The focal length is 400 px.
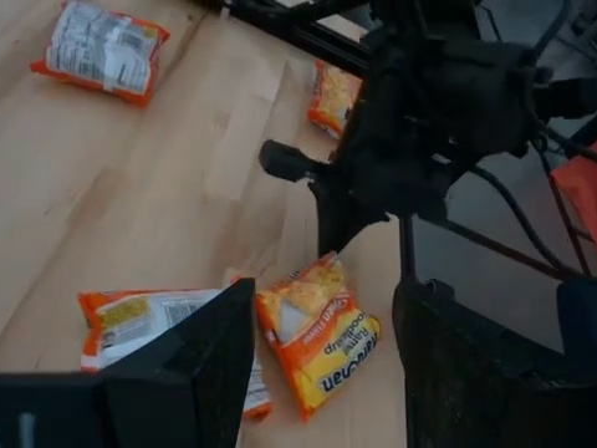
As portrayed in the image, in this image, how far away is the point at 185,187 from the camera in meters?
0.413

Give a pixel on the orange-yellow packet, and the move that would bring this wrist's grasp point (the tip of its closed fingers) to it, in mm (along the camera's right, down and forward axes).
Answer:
(320, 342), offset (10, 79, 227)

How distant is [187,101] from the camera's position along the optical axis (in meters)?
0.484

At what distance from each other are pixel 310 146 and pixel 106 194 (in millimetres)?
265

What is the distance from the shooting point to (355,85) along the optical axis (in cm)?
59.3

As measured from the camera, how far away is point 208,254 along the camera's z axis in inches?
14.96

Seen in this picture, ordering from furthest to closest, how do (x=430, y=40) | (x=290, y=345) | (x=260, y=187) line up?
(x=260, y=187)
(x=290, y=345)
(x=430, y=40)

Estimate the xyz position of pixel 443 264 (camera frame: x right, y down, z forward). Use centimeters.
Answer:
(69.7, 19.5, 195.0)

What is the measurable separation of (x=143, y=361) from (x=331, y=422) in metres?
0.320

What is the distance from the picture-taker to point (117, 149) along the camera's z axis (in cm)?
40.3

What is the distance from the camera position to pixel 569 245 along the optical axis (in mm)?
2539

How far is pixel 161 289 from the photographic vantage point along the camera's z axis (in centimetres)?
34.2

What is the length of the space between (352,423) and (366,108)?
268 mm

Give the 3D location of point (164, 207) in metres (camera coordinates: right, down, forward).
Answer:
(-0.130, -0.016, 0.389)

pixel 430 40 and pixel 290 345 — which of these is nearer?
pixel 430 40

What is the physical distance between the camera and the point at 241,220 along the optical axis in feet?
1.378

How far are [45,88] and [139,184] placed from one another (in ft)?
0.477

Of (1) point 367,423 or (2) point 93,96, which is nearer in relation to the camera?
(1) point 367,423
